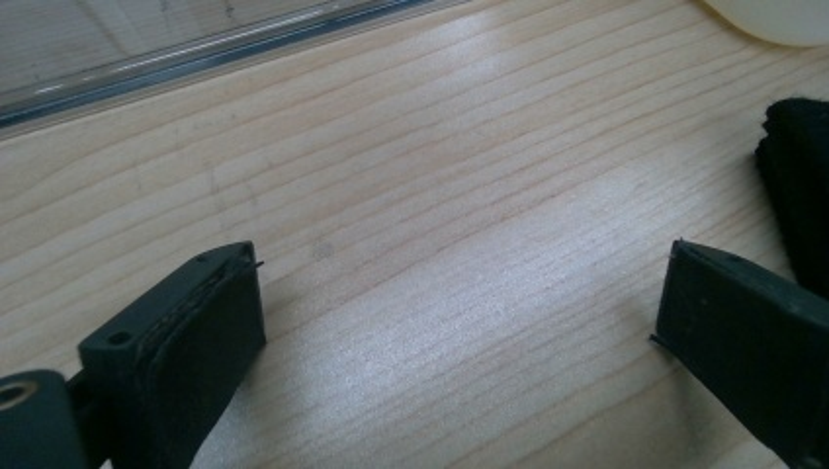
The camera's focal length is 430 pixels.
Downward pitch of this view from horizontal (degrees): 64
